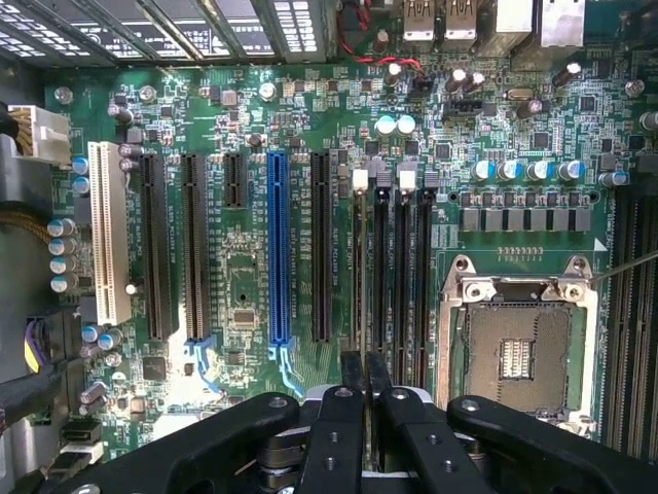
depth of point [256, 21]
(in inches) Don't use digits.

six inches

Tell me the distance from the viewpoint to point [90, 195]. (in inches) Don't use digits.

seven inches

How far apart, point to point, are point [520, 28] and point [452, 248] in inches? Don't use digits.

four inches

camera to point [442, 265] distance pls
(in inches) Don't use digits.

eight inches

